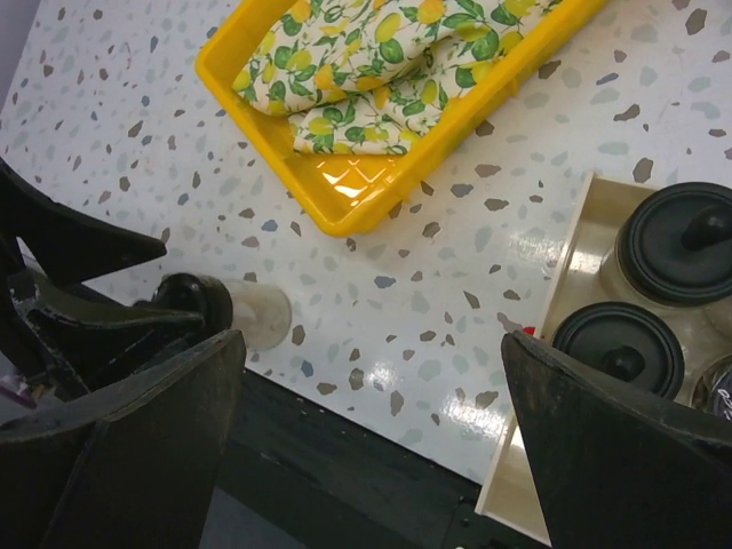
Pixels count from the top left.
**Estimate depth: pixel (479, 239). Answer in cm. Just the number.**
37.1

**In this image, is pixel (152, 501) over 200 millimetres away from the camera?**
no

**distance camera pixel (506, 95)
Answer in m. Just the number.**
0.363

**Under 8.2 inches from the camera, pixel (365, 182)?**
no

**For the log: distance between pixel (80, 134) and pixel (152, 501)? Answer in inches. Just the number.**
24.7

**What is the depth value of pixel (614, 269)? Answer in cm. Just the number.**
28.3

